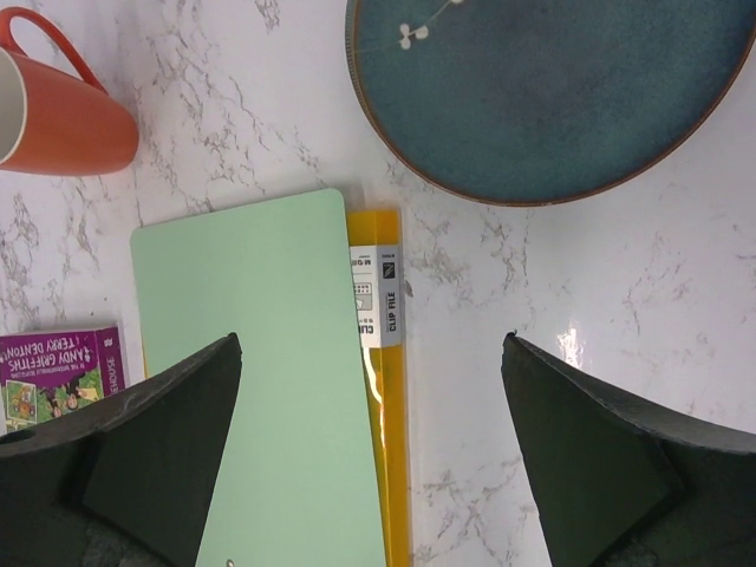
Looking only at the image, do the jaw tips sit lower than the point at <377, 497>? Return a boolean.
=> False.
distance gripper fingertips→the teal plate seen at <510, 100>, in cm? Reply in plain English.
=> Straight-line range from the fingertips to the teal plate seen at <510, 100>: 20.4 centimetres.
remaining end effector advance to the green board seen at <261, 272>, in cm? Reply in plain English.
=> The remaining forward travel before the fingers are even with the green board seen at <261, 272> is 15.4 centimetres.
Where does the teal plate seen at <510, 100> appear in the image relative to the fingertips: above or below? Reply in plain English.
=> The teal plate seen at <510, 100> appears above the fingertips in the image.
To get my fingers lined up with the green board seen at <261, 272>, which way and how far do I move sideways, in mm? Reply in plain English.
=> I need to move sideways to line up with the green board seen at <261, 272>, and the move is 84 millimetres left.
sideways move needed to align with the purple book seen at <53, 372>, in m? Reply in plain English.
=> Relative to the jaws, the side-to-side position of the purple book seen at <53, 372> is 0.292 metres left.
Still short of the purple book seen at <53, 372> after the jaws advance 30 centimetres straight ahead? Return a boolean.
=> false
